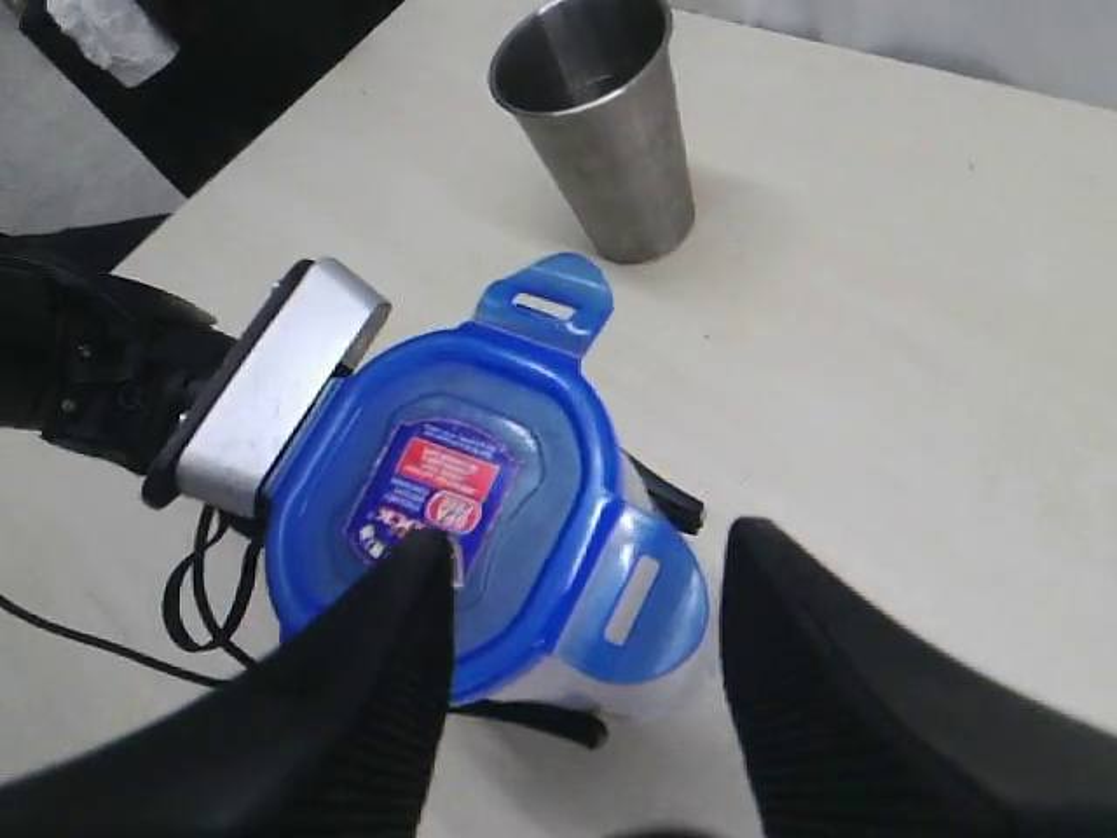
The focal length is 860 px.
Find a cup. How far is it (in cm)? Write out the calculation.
Position in the image: (580, 70)
Edges: (531, 139), (680, 121)
Size in pixels = sqrt((680 - 531)^2 + (139 - 121)^2) = 150 px
Physical size: about 7.7 cm
Distance from the camera = focal length * physical size / size in pixels = 860 * 7.7 / 150 = 44.1 cm
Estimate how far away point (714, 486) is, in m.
0.40
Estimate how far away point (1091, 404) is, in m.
0.36
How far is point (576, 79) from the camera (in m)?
0.46
